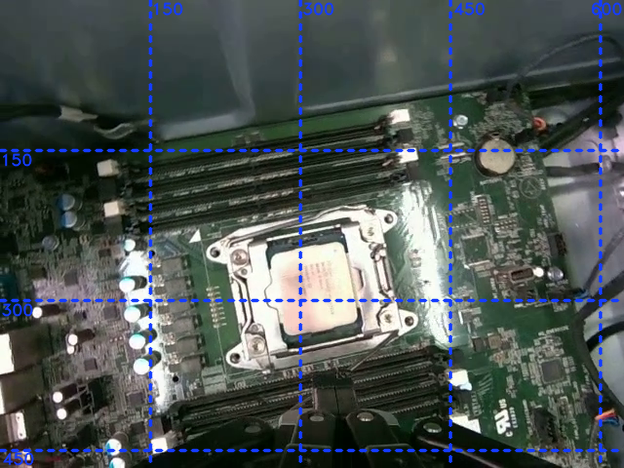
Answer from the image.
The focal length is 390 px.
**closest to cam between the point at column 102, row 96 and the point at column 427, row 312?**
The point at column 102, row 96 is the nearer one.

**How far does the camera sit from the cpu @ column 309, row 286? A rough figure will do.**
Estimated at 197 mm.

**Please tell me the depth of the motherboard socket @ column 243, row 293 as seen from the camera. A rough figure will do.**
It's roughly 198 mm from the lens.

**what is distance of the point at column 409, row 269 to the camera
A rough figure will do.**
Depth: 210 mm.

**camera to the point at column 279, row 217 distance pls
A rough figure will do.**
It's about 205 mm away.

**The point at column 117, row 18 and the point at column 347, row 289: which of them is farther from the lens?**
That's the point at column 347, row 289.

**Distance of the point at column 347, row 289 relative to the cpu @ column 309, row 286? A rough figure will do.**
My estimate is 19 mm.

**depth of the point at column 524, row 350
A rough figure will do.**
It's 212 mm away.

